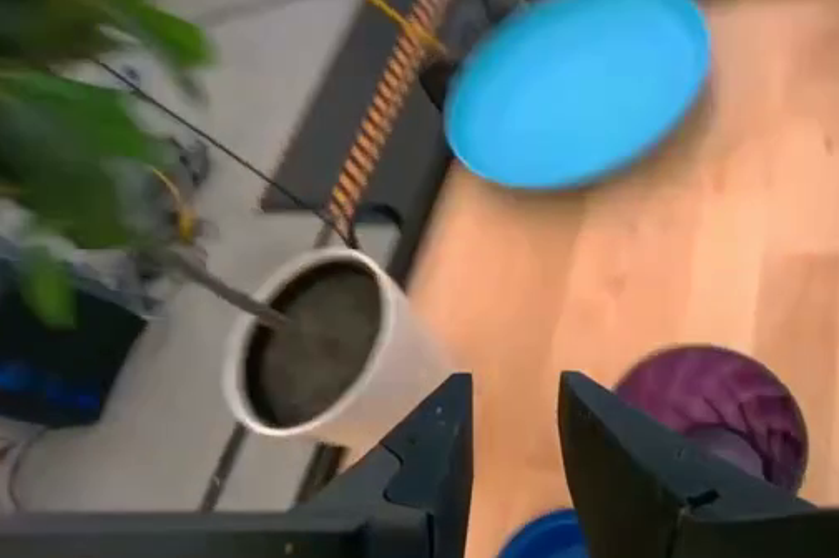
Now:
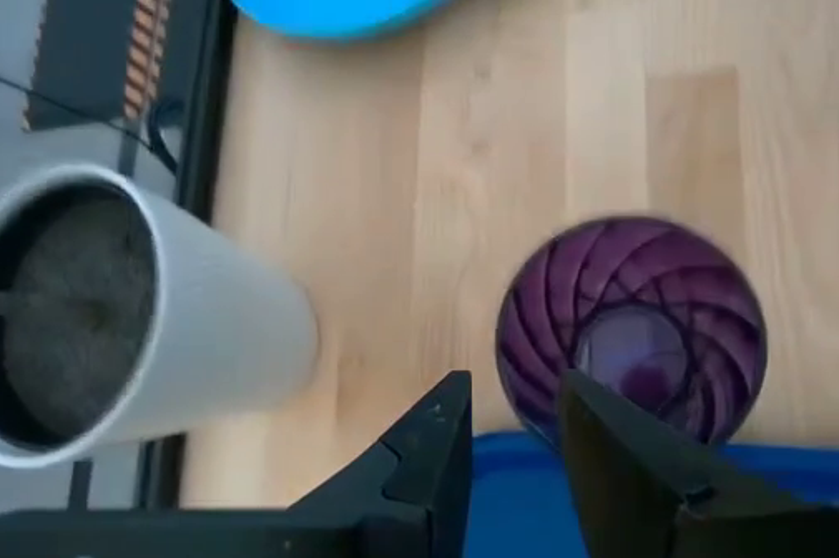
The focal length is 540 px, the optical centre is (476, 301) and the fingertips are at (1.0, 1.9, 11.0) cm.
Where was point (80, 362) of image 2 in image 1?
[312, 377]
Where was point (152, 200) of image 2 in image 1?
[390, 282]
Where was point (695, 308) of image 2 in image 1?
[772, 433]
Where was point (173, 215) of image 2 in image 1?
[398, 294]
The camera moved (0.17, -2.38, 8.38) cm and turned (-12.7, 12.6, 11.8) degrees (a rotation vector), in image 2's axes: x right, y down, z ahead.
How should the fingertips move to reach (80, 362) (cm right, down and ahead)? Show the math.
Match in image 1: (312, 377)
Lens distortion: small
Without the rotation = (312, 377) rotated by (12.7, -12.6, -11.8) degrees = (183, 306)
Shift in x = 183 - 80 = 103 px
Pixels from centre = 183 - 476 = -293 px
Depth = (focal length * move right - pixels from centre * move ahead) / shift = (540 * 0.17 - (-293) * 8.38) / 103 = (91.8 - (-2455.34)) / 103 = 2547.14 / 103 = 24.7 cm
Right of the camera ≈ -18.3 cm
Down from the camera ≈ 2.9 cm
From the fingertips = (right, down, depth) - fingertips = (-18.3, 2.9, 24.7) - (1.0, 1.9, 11.0) = (-19.3, 1.0, 13.7) cm
Between the fingers? no
